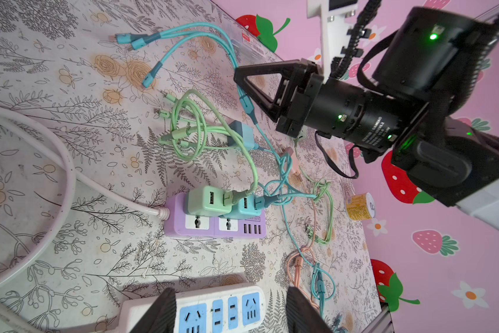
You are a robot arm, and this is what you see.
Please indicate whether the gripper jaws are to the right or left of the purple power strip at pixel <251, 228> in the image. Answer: left
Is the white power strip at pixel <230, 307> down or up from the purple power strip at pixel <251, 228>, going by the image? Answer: down
